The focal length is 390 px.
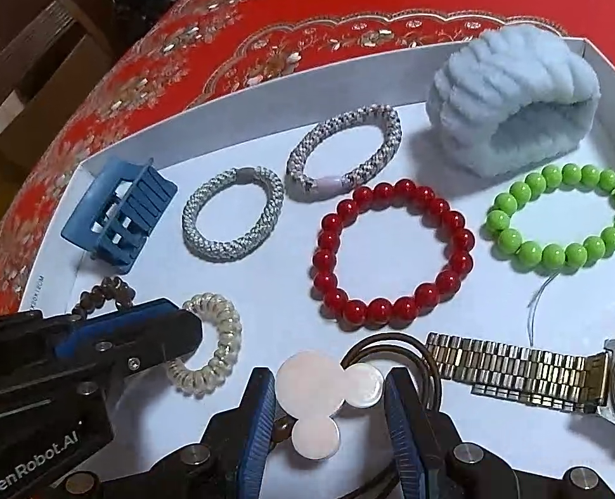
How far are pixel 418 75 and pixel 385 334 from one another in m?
0.14

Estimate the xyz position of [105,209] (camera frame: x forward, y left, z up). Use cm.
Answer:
(22.3, 12.7, 2.7)

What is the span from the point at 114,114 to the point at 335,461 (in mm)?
392

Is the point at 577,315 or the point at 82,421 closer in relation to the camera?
the point at 82,421

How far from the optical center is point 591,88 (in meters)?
0.12

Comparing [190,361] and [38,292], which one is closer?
[190,361]

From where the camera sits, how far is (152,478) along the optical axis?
0.07 meters

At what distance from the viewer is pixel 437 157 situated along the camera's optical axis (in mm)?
173

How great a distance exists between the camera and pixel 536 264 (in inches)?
5.11

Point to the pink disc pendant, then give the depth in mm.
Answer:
[319,399], 118 mm

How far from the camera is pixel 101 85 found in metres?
0.45

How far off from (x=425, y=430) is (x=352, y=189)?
121mm

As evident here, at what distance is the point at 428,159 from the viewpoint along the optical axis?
17.4 centimetres

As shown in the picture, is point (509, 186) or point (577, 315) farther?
point (509, 186)

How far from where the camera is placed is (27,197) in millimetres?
364

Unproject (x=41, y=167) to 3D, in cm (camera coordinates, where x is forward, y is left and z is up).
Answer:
(39.3, 32.6, 10.7)

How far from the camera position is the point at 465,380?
0.12m

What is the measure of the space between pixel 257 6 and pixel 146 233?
0.32 m
